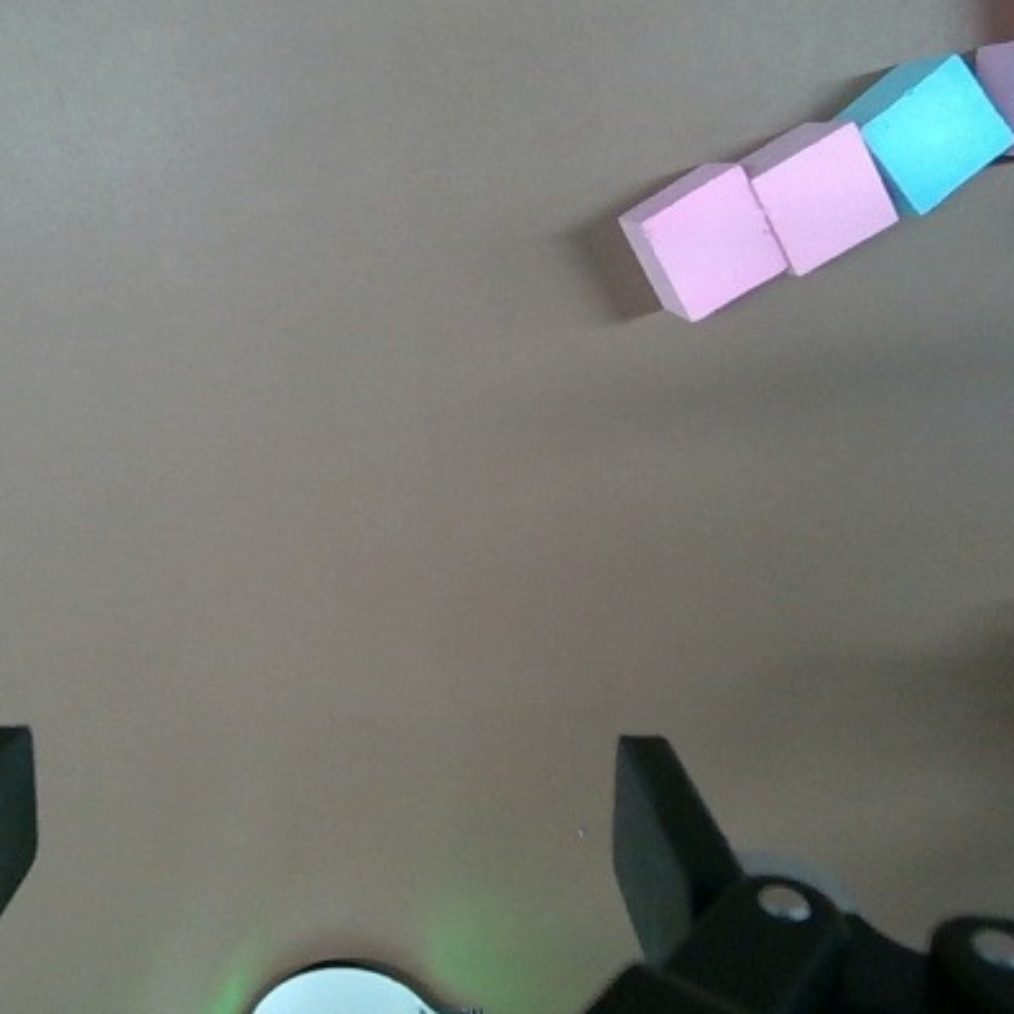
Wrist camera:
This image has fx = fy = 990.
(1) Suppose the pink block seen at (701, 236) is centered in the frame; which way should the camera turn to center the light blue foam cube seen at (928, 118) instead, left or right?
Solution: Right.
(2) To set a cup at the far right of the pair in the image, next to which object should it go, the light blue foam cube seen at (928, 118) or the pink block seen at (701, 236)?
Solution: The light blue foam cube.
